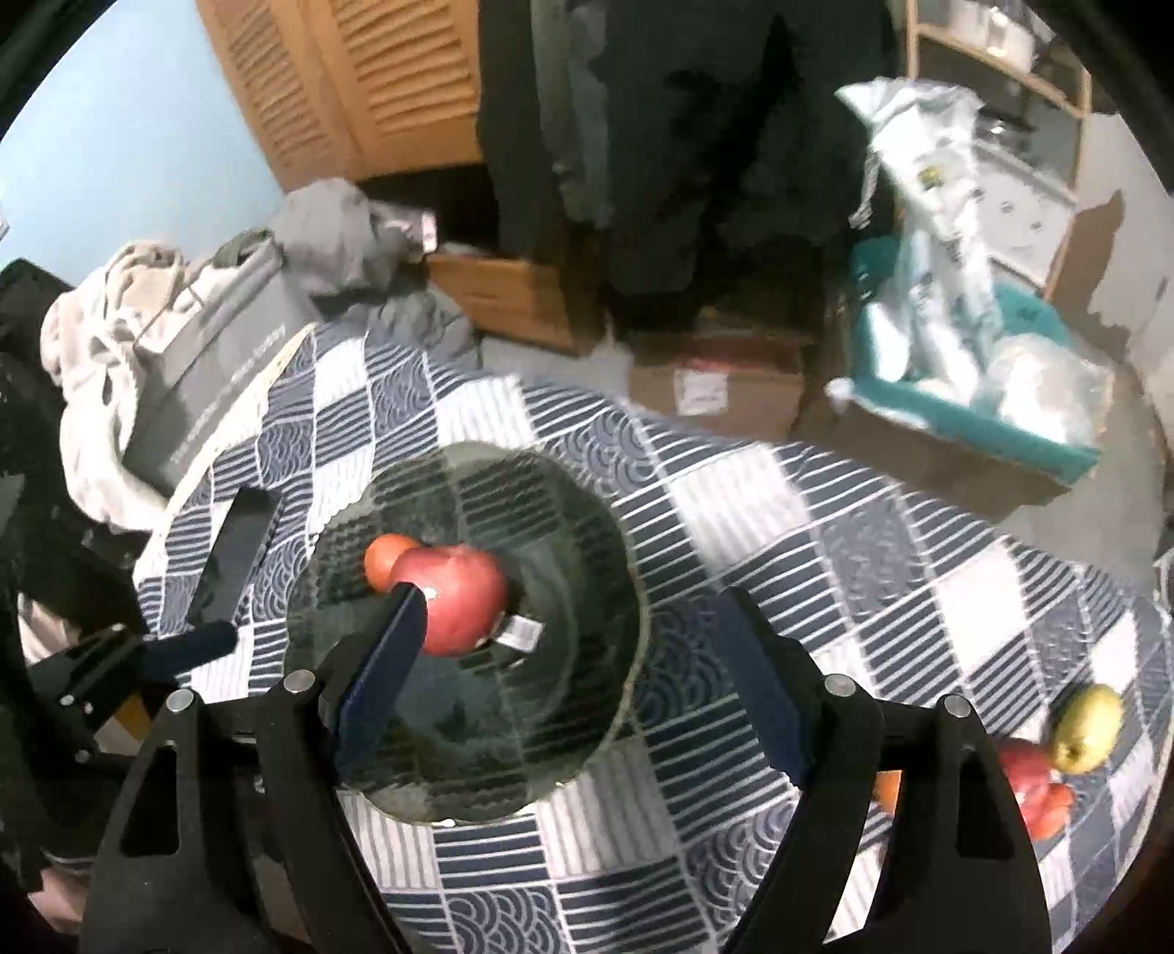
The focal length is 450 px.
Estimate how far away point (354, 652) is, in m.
0.08
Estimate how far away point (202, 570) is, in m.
0.34
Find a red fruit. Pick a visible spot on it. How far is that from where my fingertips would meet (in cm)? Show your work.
Where the fingertips would meet: pixel (571, 600), depth: about 12.9 cm
Red fruit: pixel (462, 581), depth: about 24.8 cm
Ahead = object depth - fingertip depth = 24.8 - 12.9 = 11.9 cm
Right of the fingertips: about -6.1 cm
Down from the fingertips: about 2.4 cm
Distance = sqrt(ahead^2 + right^2 + down^2) = sqrt(11.9^2 + (-6.1)^2 + 2.4^2) = 13.6 cm
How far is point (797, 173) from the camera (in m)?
0.37
